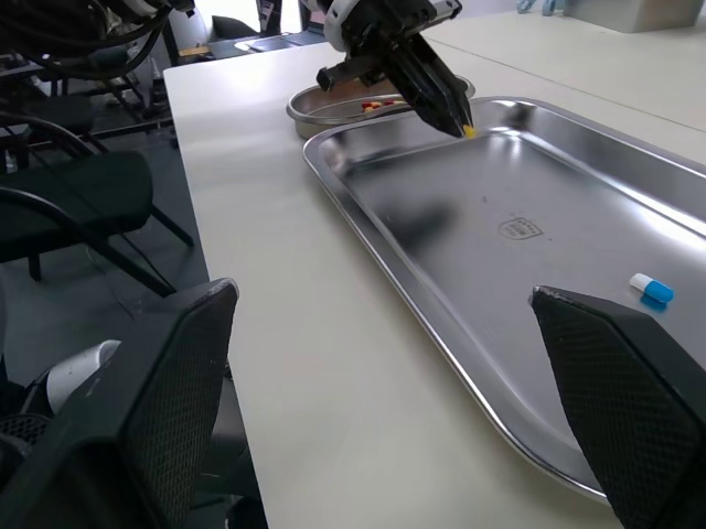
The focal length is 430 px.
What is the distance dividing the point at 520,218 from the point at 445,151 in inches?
4.19

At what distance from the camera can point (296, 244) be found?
10.50 inches

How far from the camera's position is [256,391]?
183 mm

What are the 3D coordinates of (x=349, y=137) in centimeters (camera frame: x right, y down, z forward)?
(-0.4, -10.1, 33.0)

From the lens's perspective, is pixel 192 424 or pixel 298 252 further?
pixel 298 252

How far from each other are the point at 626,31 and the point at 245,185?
61.7cm

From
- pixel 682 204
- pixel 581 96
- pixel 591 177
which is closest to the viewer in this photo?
pixel 682 204

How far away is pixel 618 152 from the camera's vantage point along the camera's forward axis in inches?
11.34

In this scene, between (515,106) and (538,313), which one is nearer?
(538,313)

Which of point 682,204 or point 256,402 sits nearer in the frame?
point 256,402

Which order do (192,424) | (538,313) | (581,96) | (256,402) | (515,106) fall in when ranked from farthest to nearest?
(581,96) → (515,106) → (256,402) → (538,313) → (192,424)

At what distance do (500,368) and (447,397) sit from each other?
27mm

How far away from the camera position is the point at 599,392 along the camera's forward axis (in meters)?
0.076

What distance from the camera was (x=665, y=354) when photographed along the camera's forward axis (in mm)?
67

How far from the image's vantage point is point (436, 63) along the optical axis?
0.927 feet

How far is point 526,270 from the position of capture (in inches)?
8.98

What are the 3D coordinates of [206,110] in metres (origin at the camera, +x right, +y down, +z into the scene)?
(-0.165, -0.177, 0.478)

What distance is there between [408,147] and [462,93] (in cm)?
7.5

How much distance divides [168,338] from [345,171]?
0.273m

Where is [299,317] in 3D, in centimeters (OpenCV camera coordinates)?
(-2.7, 2.5, 21.5)

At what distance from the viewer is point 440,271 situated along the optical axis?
233 millimetres

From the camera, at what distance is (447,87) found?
0.278m

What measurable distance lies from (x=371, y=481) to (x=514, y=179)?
235 millimetres
